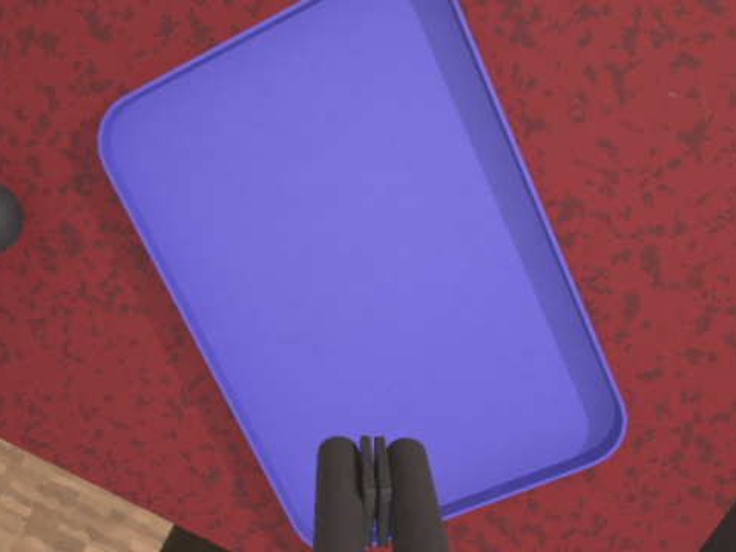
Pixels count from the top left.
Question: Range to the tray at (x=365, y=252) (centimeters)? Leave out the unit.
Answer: 32.4

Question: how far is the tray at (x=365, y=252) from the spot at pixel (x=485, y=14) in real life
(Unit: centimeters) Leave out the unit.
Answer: 13.2

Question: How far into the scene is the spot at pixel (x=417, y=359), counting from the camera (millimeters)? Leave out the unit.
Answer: 336

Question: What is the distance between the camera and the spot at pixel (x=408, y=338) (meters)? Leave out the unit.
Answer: 0.333

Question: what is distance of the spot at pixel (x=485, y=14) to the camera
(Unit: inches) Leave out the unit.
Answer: 11.9

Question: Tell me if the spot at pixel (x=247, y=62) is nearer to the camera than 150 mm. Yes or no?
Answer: No.

